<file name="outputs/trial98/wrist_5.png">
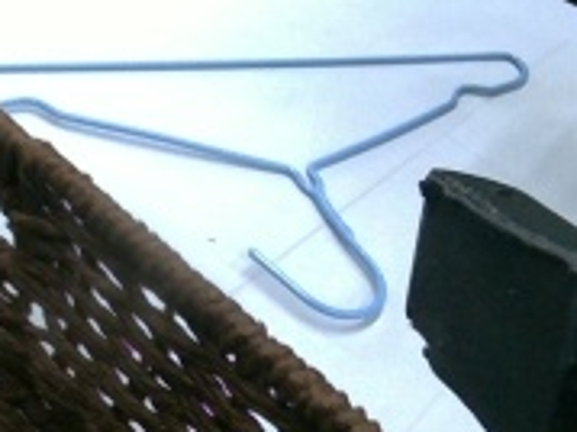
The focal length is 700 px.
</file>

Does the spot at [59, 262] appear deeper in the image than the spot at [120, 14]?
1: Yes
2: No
2: No
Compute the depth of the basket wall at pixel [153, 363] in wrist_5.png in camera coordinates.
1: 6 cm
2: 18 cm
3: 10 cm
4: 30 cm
2: 18 cm
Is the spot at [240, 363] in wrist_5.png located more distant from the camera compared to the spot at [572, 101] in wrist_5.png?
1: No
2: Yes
1: No
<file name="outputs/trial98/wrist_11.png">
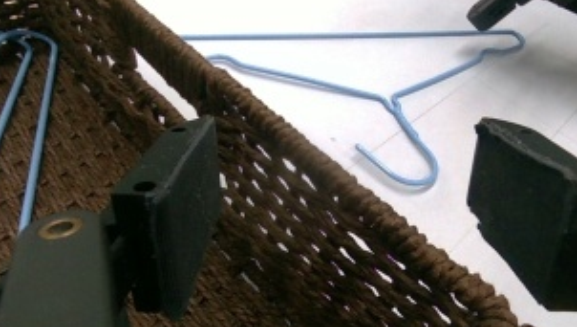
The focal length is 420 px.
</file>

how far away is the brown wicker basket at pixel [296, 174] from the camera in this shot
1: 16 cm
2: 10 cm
1: 16 cm
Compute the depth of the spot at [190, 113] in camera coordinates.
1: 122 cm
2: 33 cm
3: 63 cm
2: 33 cm
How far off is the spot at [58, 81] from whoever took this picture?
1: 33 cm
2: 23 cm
1: 33 cm
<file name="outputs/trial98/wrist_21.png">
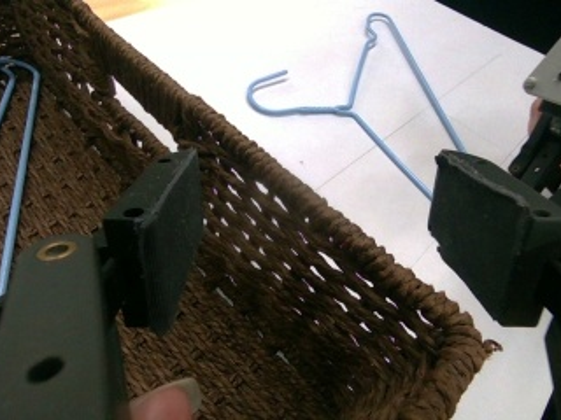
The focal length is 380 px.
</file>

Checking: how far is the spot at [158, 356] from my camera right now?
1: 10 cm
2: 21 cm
2: 21 cm
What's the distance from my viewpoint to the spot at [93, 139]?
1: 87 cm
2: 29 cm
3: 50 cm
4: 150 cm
2: 29 cm
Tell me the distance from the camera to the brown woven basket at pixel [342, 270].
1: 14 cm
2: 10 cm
1: 14 cm
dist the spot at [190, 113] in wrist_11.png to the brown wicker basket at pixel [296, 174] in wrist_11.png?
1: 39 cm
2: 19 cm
2: 19 cm
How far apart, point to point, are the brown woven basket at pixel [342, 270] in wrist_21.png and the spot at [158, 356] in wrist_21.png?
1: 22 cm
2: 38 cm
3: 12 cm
3: 12 cm
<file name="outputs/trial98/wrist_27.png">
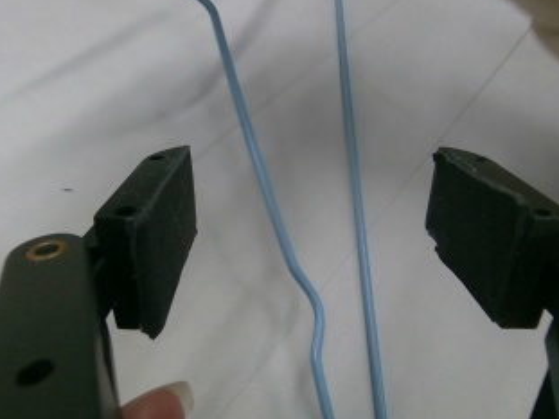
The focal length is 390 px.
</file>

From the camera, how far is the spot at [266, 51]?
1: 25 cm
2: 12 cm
1: 25 cm
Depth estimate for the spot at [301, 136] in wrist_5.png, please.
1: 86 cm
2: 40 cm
2: 40 cm
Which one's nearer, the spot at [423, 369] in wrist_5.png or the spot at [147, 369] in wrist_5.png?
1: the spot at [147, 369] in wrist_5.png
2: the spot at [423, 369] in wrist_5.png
1: the spot at [147, 369] in wrist_5.png
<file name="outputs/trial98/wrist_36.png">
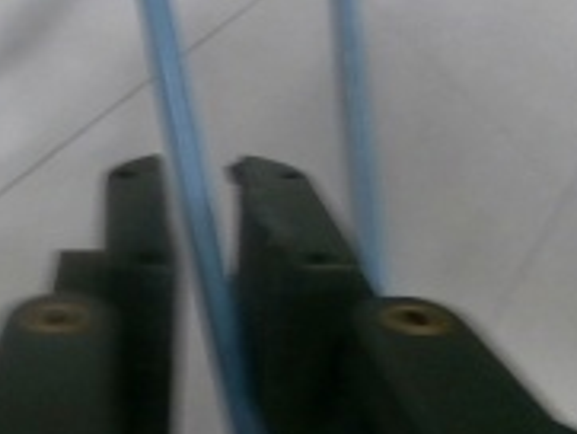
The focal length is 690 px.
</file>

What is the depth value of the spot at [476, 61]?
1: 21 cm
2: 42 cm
1: 21 cm
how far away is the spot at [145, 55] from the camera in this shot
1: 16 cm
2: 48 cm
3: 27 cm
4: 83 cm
1: 16 cm
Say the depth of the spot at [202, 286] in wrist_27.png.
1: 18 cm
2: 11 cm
1: 18 cm
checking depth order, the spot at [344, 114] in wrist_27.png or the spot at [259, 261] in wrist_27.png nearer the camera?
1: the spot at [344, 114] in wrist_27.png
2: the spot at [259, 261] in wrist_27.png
2: the spot at [259, 261] in wrist_27.png
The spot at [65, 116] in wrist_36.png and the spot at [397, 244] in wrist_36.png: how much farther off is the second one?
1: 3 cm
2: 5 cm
1: 3 cm
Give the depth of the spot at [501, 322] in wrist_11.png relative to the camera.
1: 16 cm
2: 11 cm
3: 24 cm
2: 11 cm
